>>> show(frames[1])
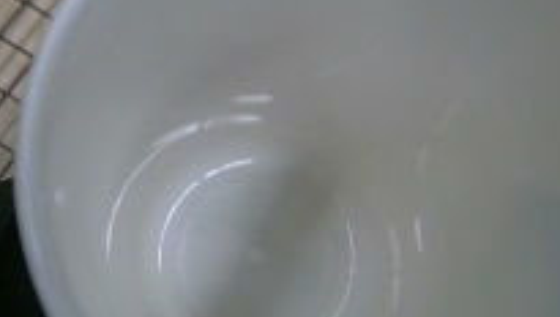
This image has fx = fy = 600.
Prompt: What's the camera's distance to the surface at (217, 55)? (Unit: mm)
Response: 106

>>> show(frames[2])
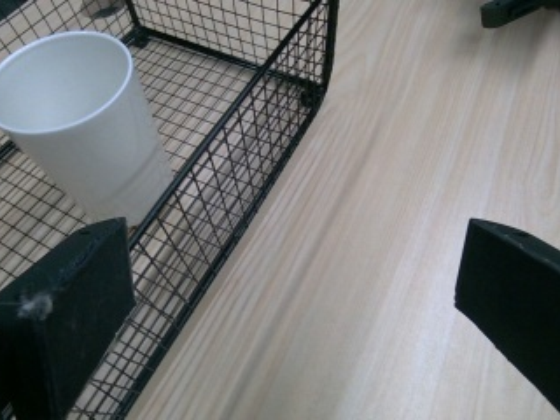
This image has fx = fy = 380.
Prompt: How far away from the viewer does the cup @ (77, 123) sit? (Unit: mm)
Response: 162

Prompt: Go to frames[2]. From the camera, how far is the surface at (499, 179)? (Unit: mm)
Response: 281

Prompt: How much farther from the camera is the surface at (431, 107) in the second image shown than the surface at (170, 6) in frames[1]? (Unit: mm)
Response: 235

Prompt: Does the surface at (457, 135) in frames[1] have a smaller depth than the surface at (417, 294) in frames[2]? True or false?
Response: True

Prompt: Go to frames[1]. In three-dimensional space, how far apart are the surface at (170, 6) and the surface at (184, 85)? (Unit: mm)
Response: 21

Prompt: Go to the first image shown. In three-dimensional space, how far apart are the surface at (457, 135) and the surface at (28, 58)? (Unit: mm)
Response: 124

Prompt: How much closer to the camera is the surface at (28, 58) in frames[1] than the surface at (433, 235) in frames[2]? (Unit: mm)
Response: 91

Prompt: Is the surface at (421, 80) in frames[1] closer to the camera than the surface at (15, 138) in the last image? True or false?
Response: True

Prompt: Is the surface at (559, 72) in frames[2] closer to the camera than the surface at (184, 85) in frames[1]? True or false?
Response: False

